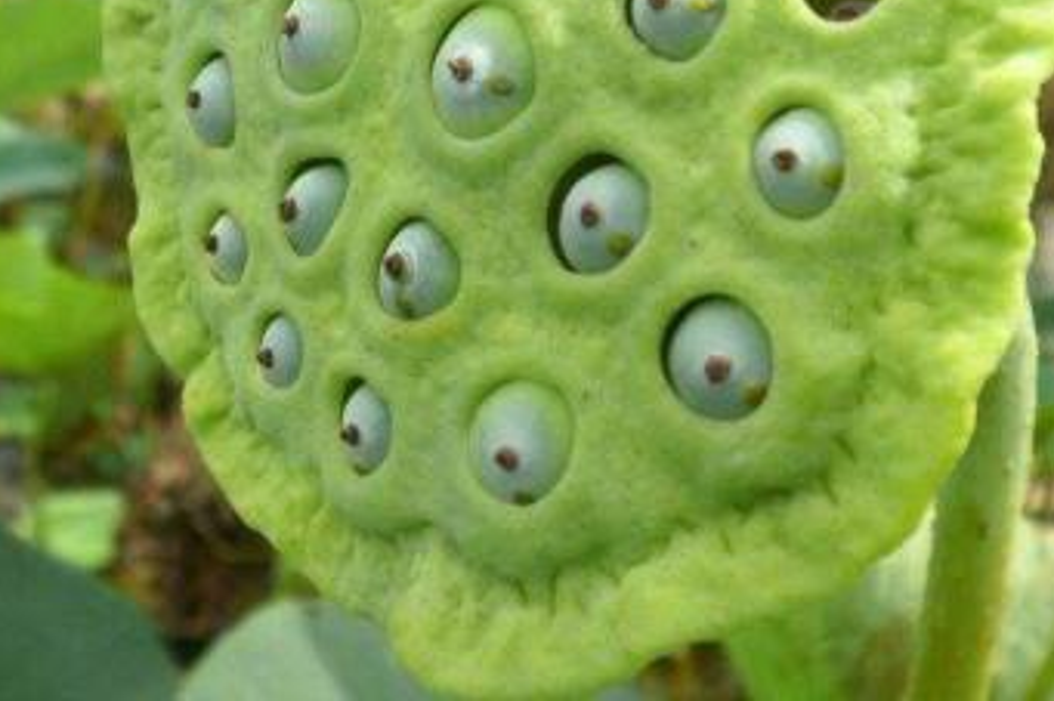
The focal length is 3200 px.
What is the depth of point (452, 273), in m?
0.336
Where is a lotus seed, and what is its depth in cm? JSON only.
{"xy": [483, 72], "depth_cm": 33.2}
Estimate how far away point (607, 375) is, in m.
0.328
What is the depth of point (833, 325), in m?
0.322
